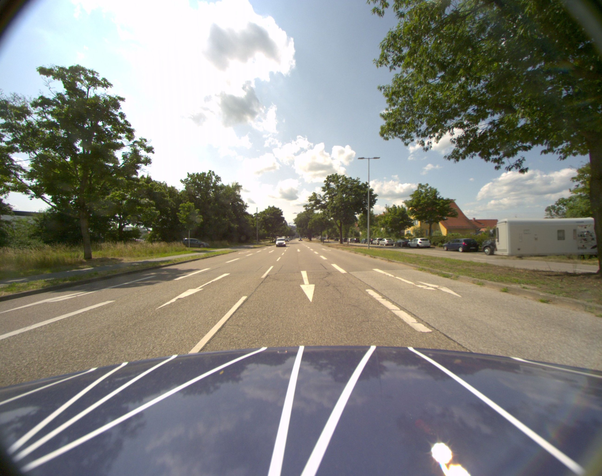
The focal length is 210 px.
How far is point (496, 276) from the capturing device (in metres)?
7.29

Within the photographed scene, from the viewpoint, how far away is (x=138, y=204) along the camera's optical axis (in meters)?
16.1

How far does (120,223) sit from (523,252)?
47.5 metres

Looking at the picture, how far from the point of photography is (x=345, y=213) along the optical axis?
34198 millimetres

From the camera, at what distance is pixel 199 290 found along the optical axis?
7.26 metres

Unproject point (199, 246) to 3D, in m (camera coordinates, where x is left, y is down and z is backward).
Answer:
(16.55, 0.90, -33.93)

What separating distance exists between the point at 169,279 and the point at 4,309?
438 cm

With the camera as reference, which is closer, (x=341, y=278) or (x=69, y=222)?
(x=341, y=278)

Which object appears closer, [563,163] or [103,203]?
[563,163]

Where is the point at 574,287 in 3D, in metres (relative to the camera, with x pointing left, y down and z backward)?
(-7.40, 1.27, -5.73)

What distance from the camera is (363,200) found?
3553 cm

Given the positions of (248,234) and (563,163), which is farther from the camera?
(248,234)

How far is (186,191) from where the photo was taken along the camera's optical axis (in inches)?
1591

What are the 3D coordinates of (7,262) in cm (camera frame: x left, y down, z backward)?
(1466, 109, -1053)

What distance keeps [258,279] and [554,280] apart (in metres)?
9.84

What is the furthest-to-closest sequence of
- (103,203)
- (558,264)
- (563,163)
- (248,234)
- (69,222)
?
(248,234), (69,222), (103,203), (558,264), (563,163)

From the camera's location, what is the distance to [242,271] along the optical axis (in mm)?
11156

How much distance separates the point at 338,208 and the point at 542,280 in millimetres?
27415

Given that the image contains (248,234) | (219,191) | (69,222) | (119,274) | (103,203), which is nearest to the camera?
(119,274)

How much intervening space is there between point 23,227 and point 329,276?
29985 mm

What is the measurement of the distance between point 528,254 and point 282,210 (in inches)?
2331

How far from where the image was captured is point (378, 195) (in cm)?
3862

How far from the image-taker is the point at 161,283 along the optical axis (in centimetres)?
871
